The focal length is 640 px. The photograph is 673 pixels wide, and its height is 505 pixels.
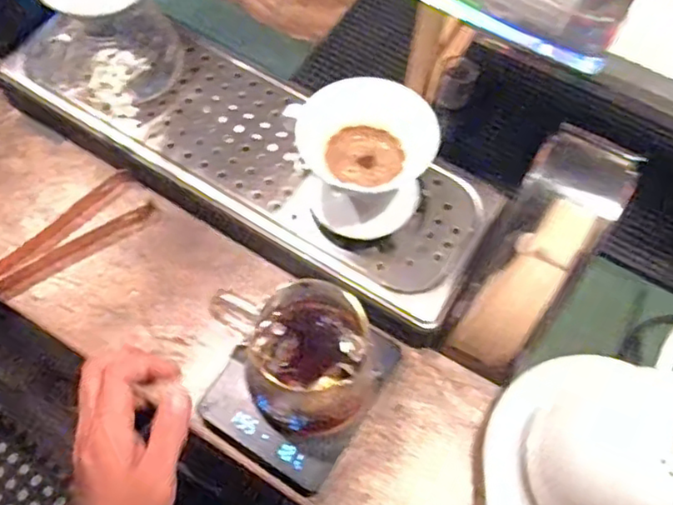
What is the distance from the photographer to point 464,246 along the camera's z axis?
0.588 metres

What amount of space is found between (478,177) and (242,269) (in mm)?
255

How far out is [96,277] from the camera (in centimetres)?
61.7

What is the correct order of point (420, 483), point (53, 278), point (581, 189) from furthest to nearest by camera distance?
point (53, 278)
point (420, 483)
point (581, 189)

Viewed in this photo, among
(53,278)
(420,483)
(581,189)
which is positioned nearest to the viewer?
(581,189)

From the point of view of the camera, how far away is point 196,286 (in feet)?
2.014

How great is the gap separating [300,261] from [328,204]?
59mm

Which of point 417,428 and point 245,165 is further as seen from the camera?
point 245,165

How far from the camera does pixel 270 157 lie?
2.070 feet

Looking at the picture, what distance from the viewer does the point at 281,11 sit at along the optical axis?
0.785 m

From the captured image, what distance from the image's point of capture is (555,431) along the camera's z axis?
479 millimetres

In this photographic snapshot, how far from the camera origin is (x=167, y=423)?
1.410 ft

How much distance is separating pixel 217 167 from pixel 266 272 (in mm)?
112

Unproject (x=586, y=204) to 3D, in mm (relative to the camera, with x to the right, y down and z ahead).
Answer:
(193, -37, 493)

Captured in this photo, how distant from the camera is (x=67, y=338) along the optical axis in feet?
1.914

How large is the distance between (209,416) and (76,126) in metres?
0.332

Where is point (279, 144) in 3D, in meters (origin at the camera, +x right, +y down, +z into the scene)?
(-0.058, -0.109, 0.644)

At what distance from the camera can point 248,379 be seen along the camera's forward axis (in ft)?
1.791

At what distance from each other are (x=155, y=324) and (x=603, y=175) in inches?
16.11

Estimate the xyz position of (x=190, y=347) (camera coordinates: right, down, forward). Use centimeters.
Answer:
(-13.4, 8.6, 58.0)

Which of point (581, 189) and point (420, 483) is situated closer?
point (581, 189)

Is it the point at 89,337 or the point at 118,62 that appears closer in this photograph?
the point at 89,337

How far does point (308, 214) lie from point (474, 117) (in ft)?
0.616
